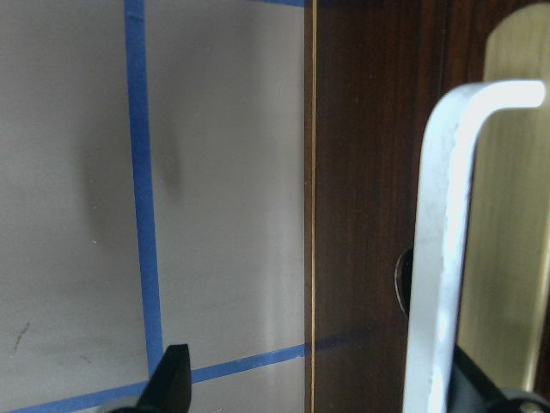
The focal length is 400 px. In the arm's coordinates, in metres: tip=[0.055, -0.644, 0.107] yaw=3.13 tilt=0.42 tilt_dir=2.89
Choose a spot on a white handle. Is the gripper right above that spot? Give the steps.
White handle: pixel (459, 115)
Where the gripper would land: (229, 265)
Error right in the image ≈ 0.021 m
Error up in the image ≈ 0.091 m
Image right, in the arm's axes = (cos(yaw), sin(yaw)) = (cos(3.13), sin(3.13)) = (-1.000, 0.012)
Image up, in the arm's axes = (-sin(yaw), cos(yaw)) = (-0.012, -1.000)
Move = error right × image right + error up × image up = 0.021 × (-1.000, 0.012) + 0.091 × (-0.012, -1.000) = (-0.022, -0.091) m
Goal = tip + move = (0.055, -0.644) + (-0.022, -0.091) = (0.033, -0.735) m
Distance to move = √((-0.022)² + (-0.091)²) = 0.094 m
Lined up (within 0.02 m)? 0.094 ≥ 0.02, so no
